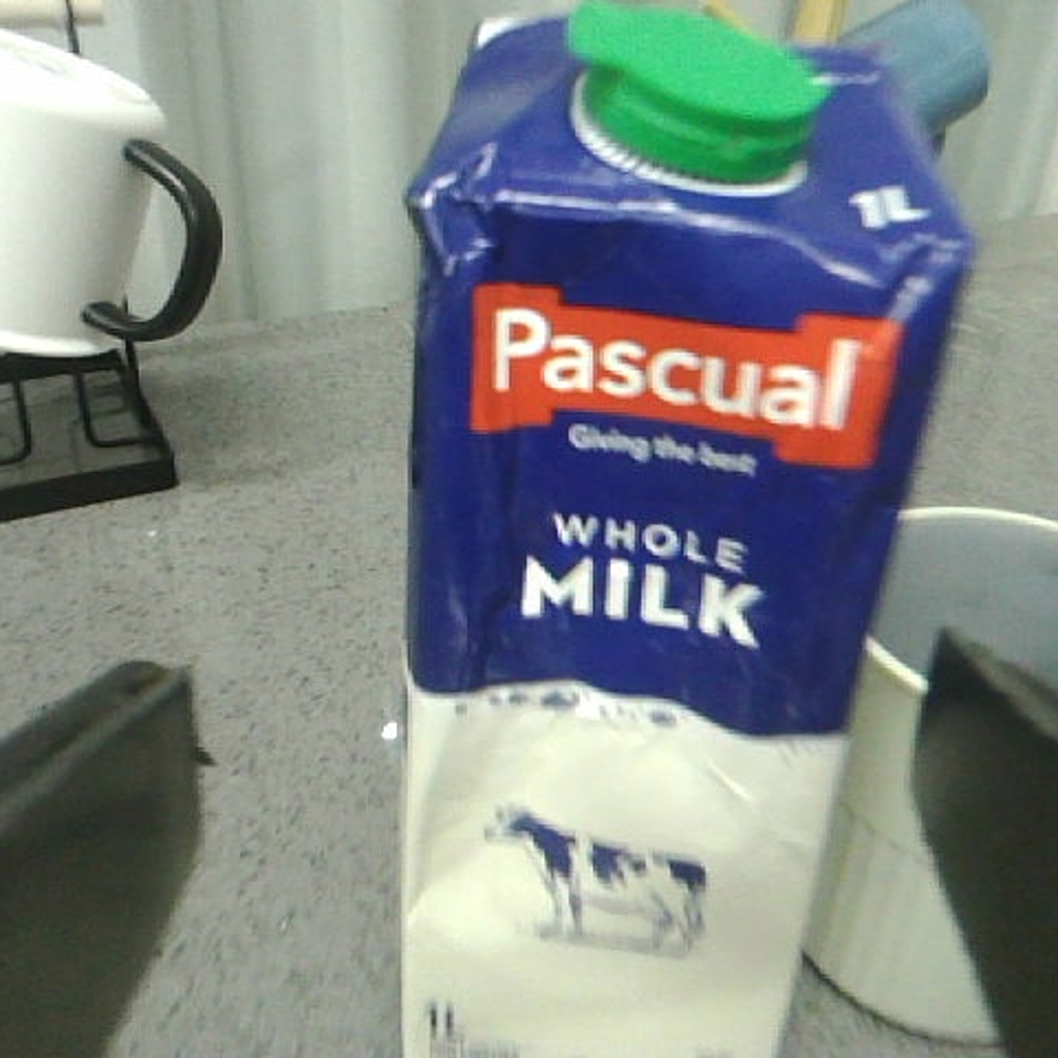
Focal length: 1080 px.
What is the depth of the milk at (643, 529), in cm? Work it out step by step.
True size ≈ 6.8 cm
Opposite edges: (409, 527), (894, 533)
Size in the image = √((894 - 409)² + (533 - 527)²) = 485 px
Distance from the camera = focal length × true size / size in the image = 1080 × 6.8 / 485 = 15.1 cm
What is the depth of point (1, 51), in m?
0.330
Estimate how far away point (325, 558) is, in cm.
40.0
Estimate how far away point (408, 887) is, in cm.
18.8
